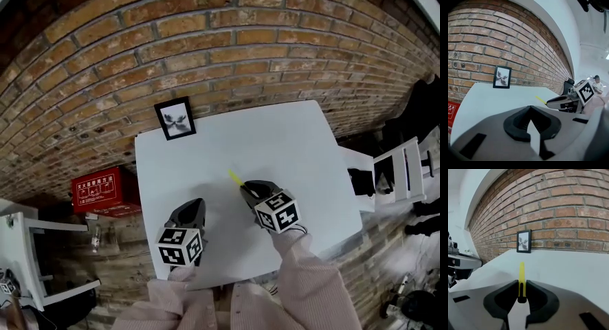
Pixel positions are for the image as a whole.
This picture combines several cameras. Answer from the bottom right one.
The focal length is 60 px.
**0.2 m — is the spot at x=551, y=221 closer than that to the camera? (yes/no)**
No.

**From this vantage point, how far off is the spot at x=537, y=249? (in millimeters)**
393 mm.

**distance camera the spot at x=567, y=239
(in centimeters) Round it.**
28 cm.

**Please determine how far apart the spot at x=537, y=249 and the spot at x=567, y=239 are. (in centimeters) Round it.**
20 cm.

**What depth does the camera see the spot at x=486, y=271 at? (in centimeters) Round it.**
24 cm.

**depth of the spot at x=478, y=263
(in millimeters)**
114 mm.

